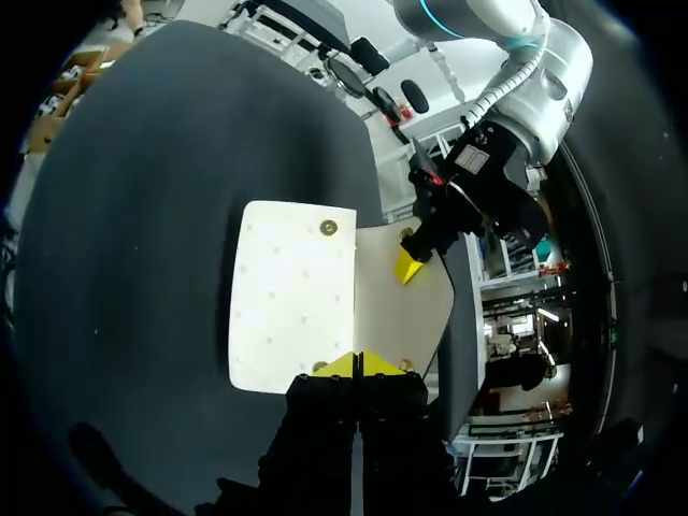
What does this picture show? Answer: A wide-angle view shows a robot arm and a gripper with yellow-tipped fingers at a pale, folded-looking item on a dark table.
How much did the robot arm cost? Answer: I can't tell its price from the photo.
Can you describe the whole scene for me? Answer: A pale item with round brass-coloured fittings lies open on a dark table, with black grippers with yellow tips reaching in from the bottom and the right. A white robot arm comes down from the upper right. Behind the table is a cluttered indoor room with shelving, cardboard boxes and lights.
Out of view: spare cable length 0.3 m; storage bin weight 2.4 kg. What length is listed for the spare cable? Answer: 0.3 m
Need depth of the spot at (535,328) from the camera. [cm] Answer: 353.4 centimetres
